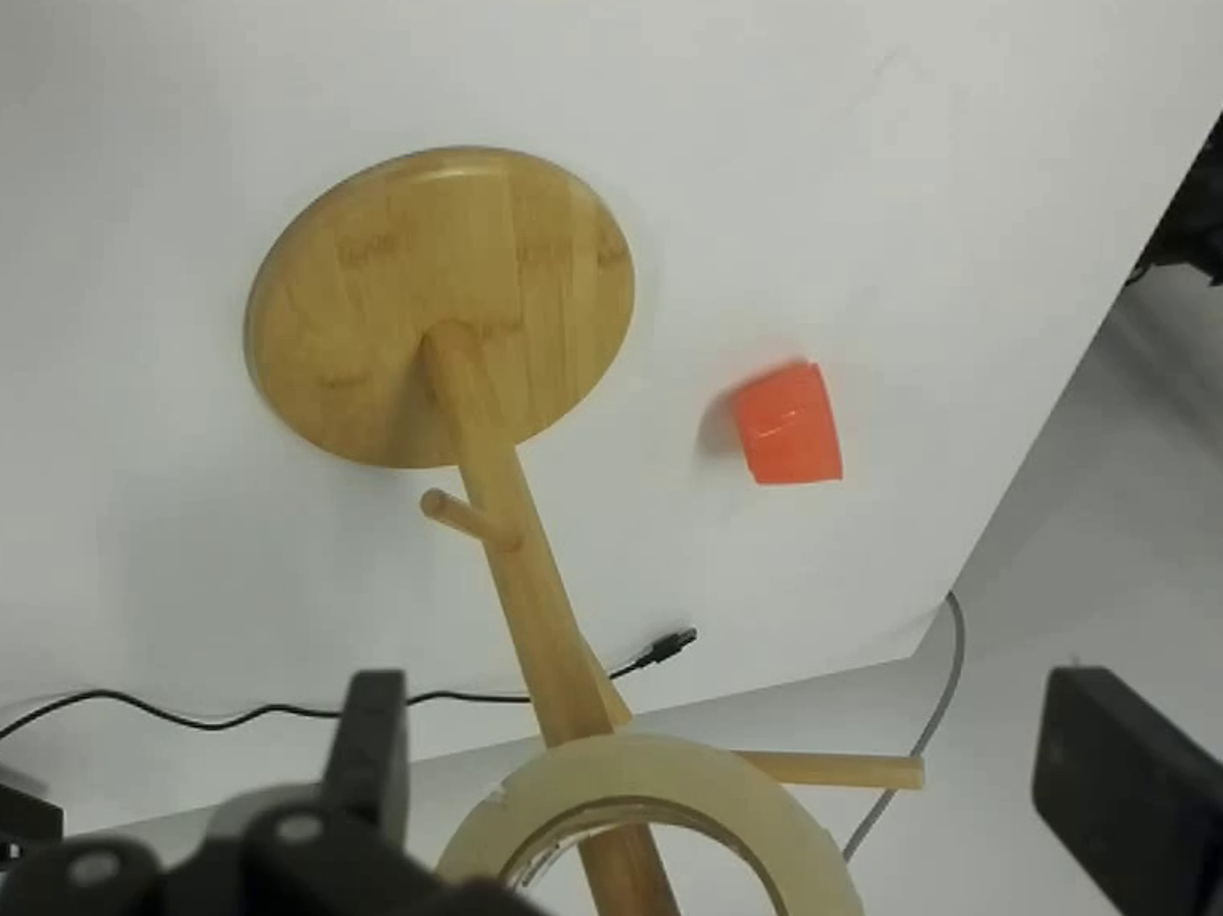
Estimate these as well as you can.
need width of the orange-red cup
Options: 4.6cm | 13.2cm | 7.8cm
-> 4.6cm
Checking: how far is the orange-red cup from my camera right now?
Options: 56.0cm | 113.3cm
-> 56.0cm
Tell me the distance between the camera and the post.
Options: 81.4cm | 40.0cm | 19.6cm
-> 40.0cm
